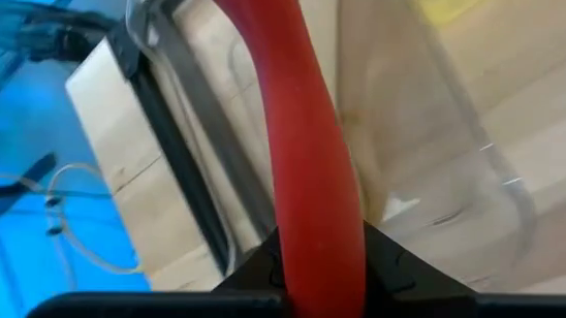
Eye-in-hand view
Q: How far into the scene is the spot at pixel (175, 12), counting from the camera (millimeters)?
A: 359 millimeters.
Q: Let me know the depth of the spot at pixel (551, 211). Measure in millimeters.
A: 226 millimeters.
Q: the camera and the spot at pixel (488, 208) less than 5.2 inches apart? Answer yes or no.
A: No.
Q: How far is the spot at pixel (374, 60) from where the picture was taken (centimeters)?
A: 27.6 centimeters.
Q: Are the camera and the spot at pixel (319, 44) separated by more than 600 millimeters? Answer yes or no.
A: No.
